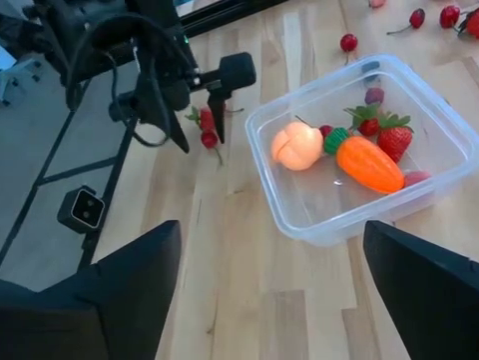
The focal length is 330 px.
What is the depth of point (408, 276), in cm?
8.3
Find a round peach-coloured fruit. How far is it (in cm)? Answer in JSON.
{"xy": [297, 143], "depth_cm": 33.6}
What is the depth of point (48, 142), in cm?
265.0
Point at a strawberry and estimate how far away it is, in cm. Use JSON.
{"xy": [395, 135], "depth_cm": 31.5}
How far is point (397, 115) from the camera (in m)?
0.324
